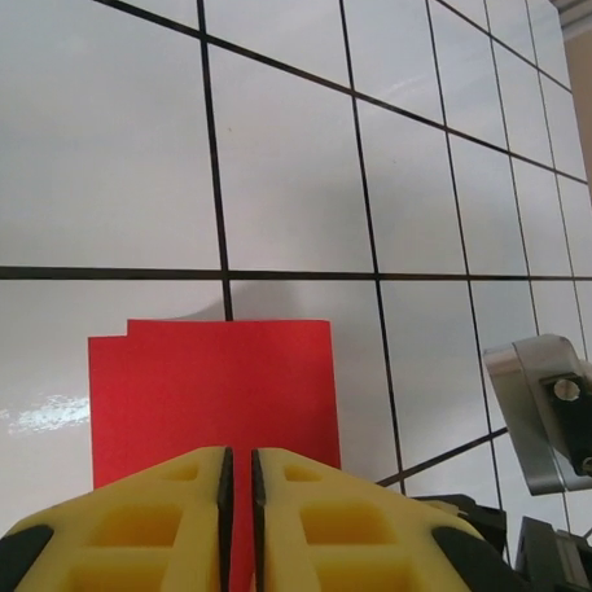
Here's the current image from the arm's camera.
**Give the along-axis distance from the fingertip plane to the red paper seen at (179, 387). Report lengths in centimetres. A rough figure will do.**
Roughly 8 centimetres.

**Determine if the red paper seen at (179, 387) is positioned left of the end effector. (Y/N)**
Y.

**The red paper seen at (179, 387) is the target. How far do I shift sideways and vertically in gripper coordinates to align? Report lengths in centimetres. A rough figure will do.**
Left: 2 centimetres, down: 4 centimetres.

